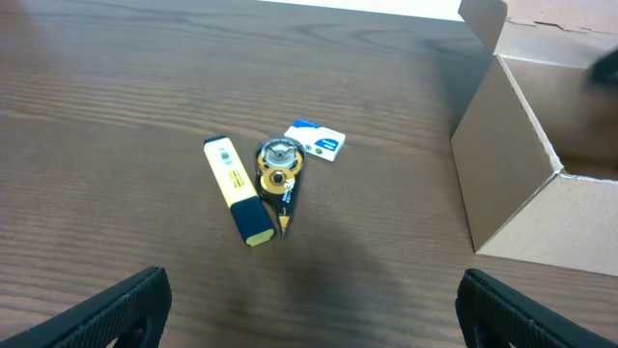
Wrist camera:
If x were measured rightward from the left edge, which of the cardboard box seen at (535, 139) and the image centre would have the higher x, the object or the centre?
The object.

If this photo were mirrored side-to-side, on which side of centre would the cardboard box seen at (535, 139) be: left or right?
Left.

